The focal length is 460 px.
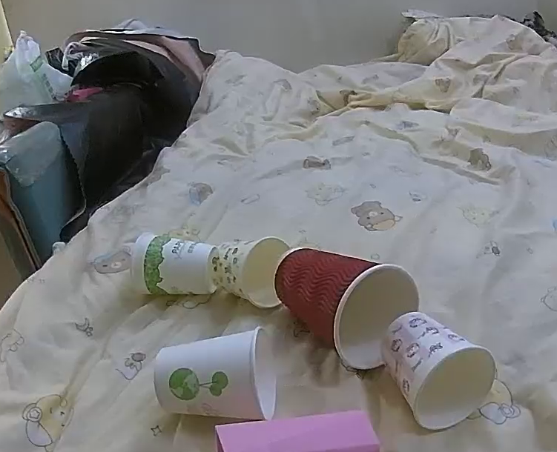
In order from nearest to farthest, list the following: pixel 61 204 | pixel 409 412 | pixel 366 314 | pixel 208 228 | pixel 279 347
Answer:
1. pixel 409 412
2. pixel 366 314
3. pixel 279 347
4. pixel 208 228
5. pixel 61 204

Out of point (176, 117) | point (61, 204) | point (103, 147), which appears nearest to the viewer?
point (61, 204)

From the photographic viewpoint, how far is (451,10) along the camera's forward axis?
1504 mm

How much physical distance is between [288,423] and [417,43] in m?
1.26

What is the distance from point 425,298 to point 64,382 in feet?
1.14

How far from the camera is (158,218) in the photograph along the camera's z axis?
600 mm

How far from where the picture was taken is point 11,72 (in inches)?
42.64

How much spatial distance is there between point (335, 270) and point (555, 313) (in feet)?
0.68

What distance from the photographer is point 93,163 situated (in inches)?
30.14

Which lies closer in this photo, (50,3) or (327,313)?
(327,313)

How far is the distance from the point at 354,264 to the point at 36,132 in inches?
22.68

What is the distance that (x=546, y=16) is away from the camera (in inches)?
55.41

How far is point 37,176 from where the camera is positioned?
2.029ft

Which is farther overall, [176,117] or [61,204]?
[176,117]

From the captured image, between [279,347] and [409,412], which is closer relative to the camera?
[409,412]

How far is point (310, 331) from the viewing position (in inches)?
15.95

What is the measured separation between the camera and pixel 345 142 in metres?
0.88

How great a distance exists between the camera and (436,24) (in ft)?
4.16

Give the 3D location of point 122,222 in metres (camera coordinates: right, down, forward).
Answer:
(-0.214, -0.011, 0.606)

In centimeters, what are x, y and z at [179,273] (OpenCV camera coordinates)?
(-10.1, 4.6, 45.8)

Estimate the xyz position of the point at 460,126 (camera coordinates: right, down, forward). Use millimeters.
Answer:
(368, -219, 877)

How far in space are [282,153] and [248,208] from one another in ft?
0.67

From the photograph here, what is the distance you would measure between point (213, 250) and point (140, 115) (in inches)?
29.20
